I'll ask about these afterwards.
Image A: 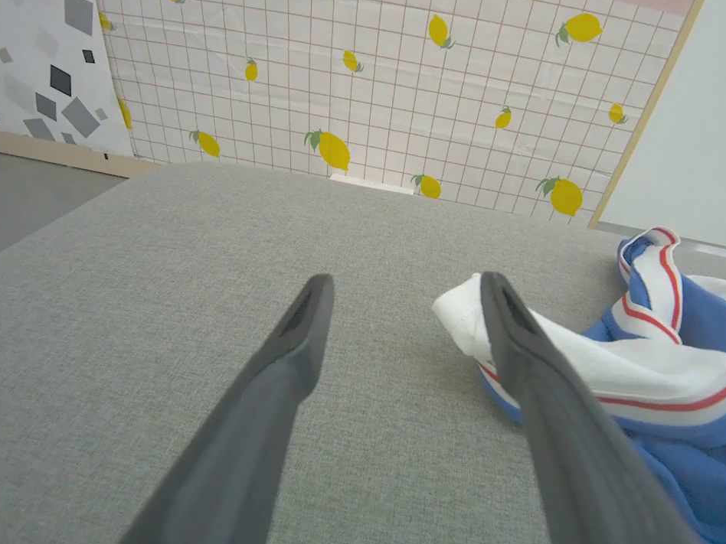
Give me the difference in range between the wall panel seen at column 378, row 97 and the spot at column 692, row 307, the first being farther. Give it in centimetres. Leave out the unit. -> 60.8
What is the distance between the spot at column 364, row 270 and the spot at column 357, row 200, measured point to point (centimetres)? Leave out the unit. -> 13.6
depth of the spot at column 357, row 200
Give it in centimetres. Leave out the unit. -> 40.9
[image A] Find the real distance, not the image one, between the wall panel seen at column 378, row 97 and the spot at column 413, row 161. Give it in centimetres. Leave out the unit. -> 16.8
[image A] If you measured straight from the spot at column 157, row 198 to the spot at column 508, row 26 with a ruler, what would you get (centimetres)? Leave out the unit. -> 71.4
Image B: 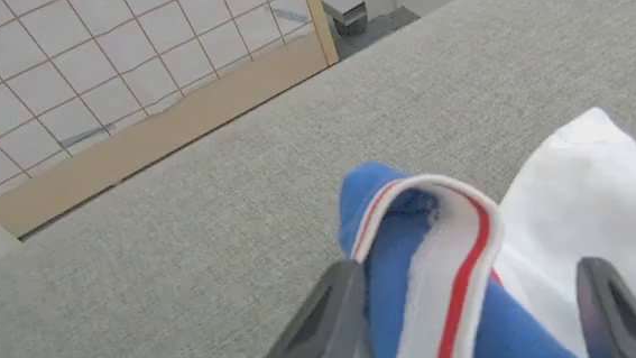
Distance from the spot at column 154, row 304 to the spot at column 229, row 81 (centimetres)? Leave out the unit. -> 61.2
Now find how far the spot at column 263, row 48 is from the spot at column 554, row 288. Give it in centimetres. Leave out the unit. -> 67.6
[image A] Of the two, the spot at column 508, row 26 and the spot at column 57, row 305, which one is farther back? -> spot at column 508, row 26
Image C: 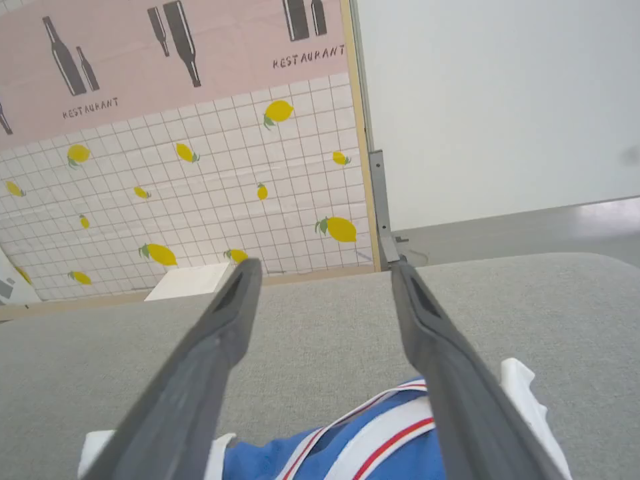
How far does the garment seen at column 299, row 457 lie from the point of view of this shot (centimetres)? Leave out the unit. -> 22.5
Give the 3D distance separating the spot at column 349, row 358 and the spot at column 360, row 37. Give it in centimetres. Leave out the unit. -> 85.6
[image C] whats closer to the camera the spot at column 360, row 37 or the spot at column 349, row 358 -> spot at column 349, row 358
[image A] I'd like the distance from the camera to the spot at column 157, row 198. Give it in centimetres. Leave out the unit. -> 38.1
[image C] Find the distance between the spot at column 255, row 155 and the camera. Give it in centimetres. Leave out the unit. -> 86.9
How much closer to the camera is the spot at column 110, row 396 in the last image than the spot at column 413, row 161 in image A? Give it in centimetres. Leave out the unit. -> 55.4
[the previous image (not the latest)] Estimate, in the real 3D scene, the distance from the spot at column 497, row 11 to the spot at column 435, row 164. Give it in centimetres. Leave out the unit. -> 10.1
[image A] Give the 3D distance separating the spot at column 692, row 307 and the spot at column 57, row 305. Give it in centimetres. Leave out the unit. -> 41.5
